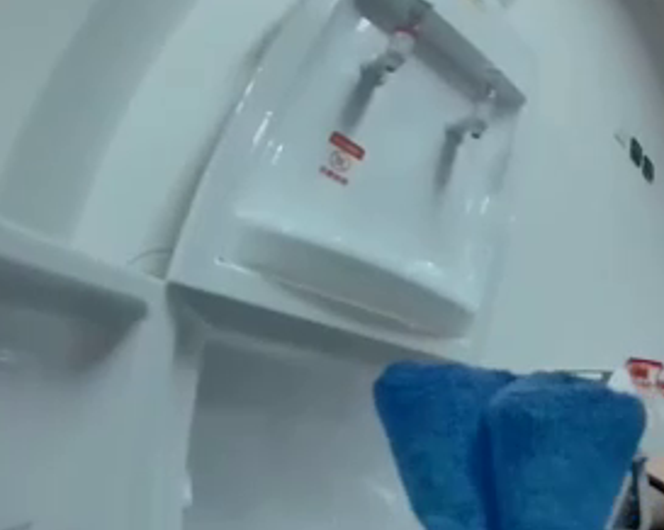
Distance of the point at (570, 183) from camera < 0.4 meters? No
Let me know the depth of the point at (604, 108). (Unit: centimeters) 97.9
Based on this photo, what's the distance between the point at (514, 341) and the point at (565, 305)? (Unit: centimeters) 21.5
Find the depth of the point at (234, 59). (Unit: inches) 23.1
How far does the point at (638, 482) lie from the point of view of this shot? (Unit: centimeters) 13.2
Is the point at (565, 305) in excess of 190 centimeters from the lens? No
